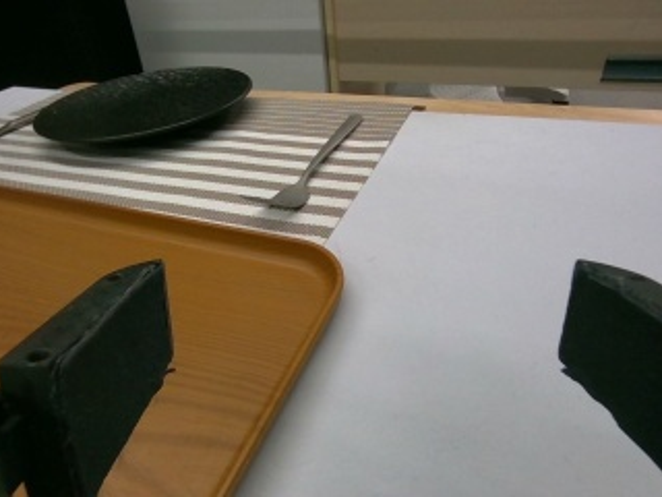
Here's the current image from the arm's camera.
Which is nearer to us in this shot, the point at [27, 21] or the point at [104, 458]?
point at [104, 458]
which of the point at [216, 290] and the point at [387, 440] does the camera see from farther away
point at [216, 290]
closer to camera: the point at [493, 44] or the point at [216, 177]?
point at [216, 177]
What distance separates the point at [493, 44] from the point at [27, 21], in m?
1.265
